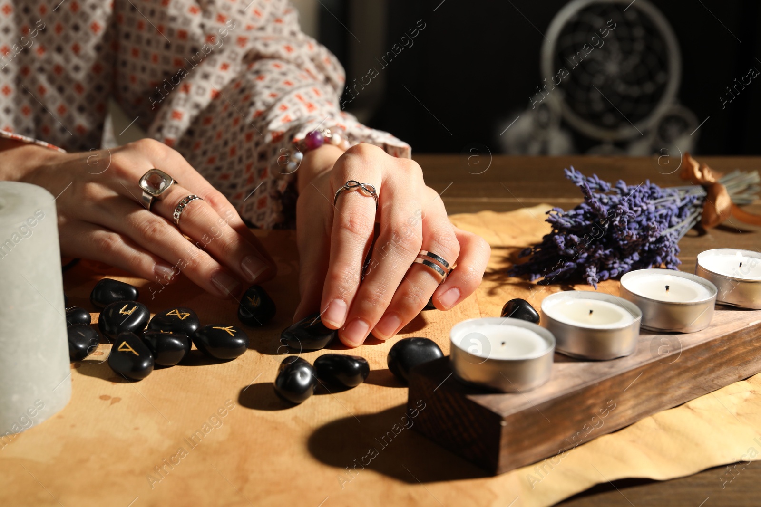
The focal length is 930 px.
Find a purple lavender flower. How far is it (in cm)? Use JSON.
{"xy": [614, 230], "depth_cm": 47.3}
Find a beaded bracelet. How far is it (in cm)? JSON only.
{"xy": [309, 145], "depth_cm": 51.8}
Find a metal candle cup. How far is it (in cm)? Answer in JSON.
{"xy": [502, 353], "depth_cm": 33.2}
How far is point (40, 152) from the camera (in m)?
0.512
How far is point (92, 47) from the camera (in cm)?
61.2
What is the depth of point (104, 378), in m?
0.375
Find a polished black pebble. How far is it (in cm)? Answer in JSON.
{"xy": [307, 334], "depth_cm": 39.7}
